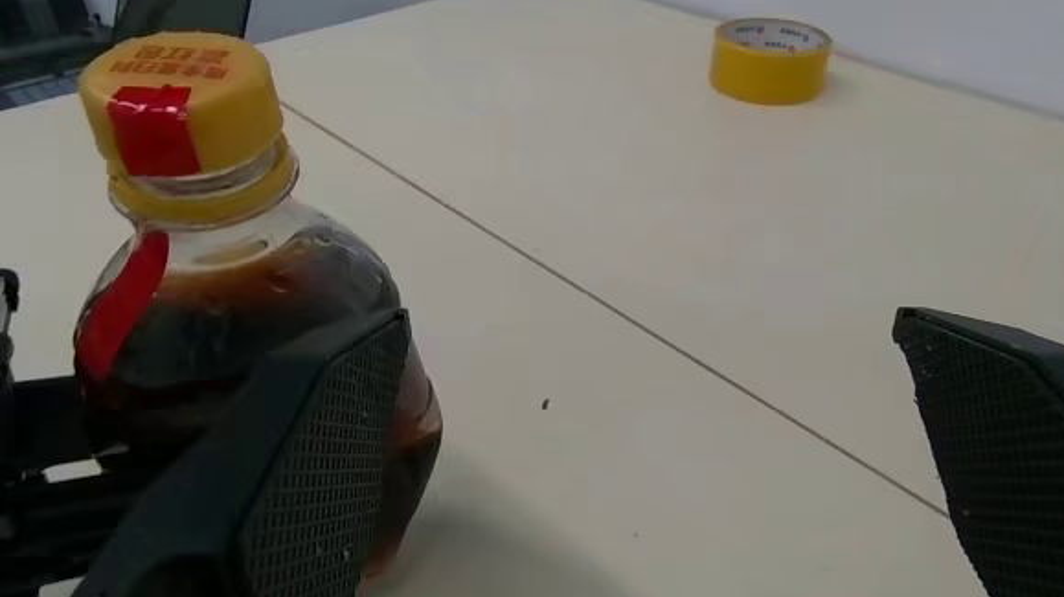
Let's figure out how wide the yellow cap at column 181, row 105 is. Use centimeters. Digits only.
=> 2.9
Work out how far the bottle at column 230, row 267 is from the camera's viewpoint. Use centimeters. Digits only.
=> 13.4
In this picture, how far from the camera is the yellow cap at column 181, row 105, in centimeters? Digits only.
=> 11.1
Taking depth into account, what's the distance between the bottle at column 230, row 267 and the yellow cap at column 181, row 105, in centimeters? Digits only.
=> 3.4
